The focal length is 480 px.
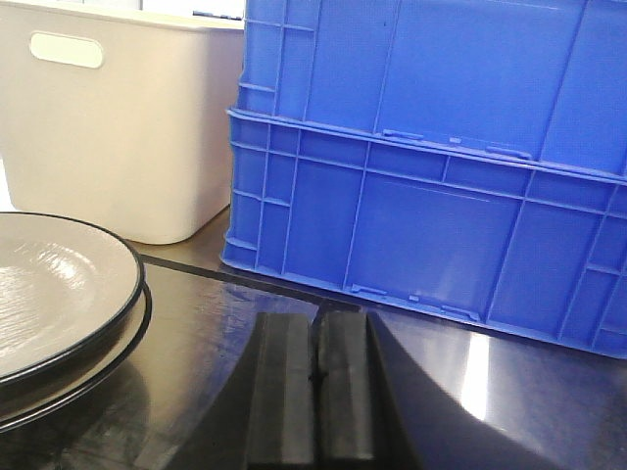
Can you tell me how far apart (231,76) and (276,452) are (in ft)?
1.722

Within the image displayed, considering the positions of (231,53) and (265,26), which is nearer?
(265,26)

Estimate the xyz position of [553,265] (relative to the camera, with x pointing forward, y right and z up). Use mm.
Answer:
(442, 218, -42)

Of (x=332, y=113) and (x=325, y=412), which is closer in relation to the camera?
(x=325, y=412)

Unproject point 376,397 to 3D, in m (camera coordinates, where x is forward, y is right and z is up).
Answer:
(0.086, 0.011, -0.031)

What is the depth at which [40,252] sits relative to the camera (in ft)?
1.246

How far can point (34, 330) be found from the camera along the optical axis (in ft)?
0.972

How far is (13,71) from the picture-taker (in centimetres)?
48.2

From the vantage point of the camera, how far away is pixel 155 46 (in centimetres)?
44.8

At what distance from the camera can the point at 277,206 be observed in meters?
0.479

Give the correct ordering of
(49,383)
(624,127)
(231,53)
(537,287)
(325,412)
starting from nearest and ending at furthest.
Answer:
(325,412) < (49,383) < (624,127) < (537,287) < (231,53)

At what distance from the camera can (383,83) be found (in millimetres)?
423

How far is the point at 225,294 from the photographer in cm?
46.2

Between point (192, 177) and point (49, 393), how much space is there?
30.1 centimetres

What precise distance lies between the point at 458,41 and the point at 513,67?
49 mm

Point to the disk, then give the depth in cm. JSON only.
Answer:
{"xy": [49, 284], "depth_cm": 34.7}

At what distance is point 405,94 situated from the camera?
1.388 ft

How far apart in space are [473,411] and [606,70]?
28.4cm
